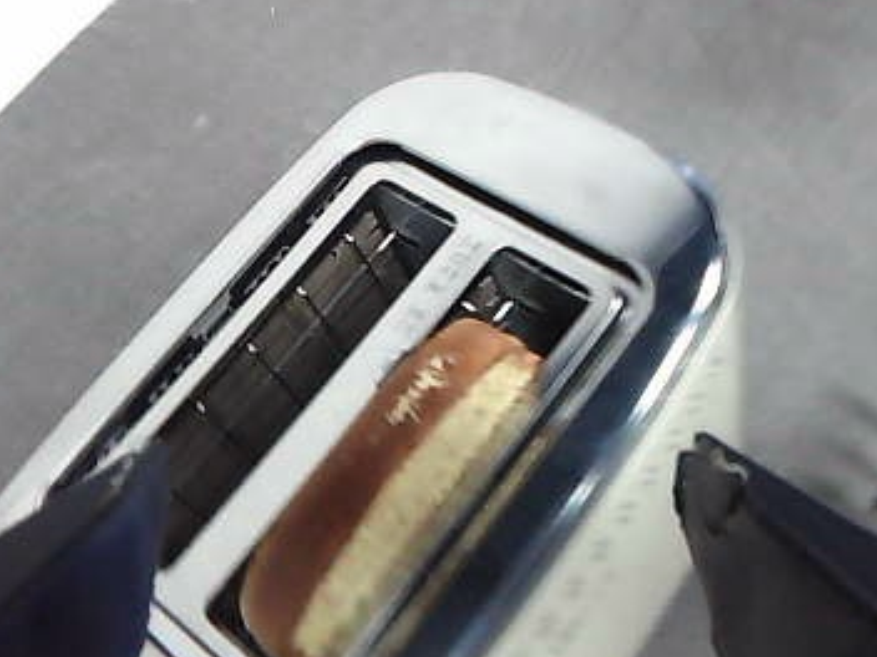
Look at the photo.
With y growing downward, would a filter keeping objects whose y is greater than the y of the toaster at (x=671, y=207) keep the bread at (x=357, y=521)?
yes
After swapping the positions of the bread at (x=357, y=521) and the toaster at (x=671, y=207) in an editor, which side of the bread at (x=357, y=521) is the toaster at (x=671, y=207) on, left or right?
left
If the toaster at (x=671, y=207) and the bread at (x=357, y=521) traded places, would the toaster at (x=671, y=207) end up to the left or right of the bread at (x=357, y=521)?
left
With a gradient filter shading the upper part of the frame, which of the toaster at (x=671, y=207) or the bread at (x=357, y=521) receives heavier shading?
the toaster
